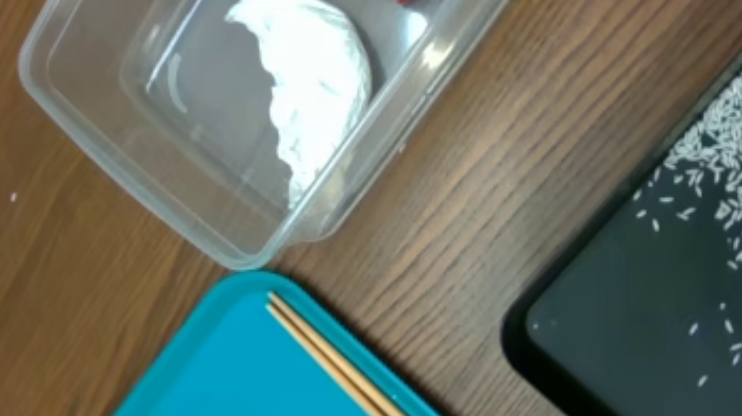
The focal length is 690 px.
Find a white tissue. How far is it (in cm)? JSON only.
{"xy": [311, 52], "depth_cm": 39.0}
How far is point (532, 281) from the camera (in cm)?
39.5
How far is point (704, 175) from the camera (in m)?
0.363
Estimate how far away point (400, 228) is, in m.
0.418
